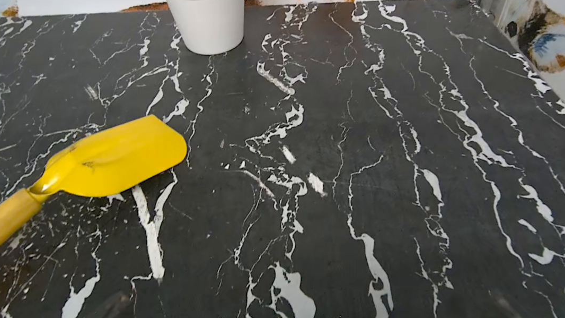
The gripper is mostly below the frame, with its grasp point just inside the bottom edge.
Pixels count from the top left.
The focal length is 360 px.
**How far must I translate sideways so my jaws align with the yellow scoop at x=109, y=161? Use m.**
Left 0.140 metres.

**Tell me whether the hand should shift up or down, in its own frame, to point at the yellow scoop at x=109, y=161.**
Down.

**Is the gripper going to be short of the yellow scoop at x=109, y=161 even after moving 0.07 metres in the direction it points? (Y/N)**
Y.

